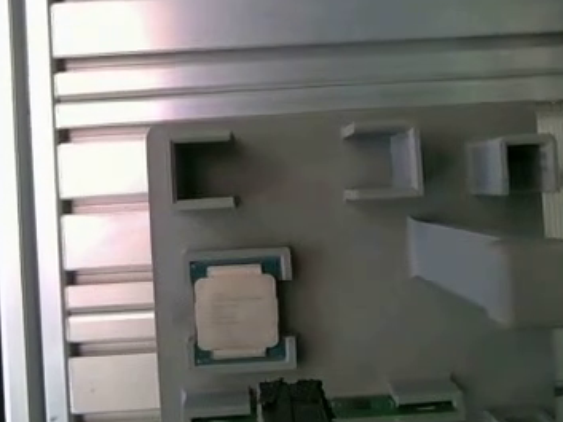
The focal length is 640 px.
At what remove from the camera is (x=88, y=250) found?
35.1cm

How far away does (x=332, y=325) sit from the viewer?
1.167 feet

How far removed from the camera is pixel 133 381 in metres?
0.356

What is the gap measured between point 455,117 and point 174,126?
157 mm

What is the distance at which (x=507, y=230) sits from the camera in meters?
0.361

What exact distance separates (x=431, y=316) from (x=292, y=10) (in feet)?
0.615

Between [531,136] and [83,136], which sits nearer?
[531,136]

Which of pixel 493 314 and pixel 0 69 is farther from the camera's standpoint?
pixel 0 69

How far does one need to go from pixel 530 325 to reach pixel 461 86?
0.180 meters

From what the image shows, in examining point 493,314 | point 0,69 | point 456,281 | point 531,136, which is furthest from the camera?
point 0,69

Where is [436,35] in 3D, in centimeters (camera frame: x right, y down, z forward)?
(8.8, -10.0, 35.7)

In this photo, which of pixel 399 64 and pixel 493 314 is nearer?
pixel 493 314

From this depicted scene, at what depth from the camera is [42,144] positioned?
0.347 metres

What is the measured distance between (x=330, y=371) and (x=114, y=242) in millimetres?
139

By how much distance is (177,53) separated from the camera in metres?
0.349

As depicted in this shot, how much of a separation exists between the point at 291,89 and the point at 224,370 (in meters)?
0.157

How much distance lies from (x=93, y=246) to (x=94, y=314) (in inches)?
1.51

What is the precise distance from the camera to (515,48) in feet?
1.186

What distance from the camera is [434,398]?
338 millimetres

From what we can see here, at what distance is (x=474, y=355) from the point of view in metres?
0.363

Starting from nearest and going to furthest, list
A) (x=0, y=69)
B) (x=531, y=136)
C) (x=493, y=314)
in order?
(x=493, y=314) → (x=531, y=136) → (x=0, y=69)

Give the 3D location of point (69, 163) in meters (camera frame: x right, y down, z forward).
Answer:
(-0.119, -0.027, 0.348)

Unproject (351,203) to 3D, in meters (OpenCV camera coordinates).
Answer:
(0.038, -0.005, 0.353)
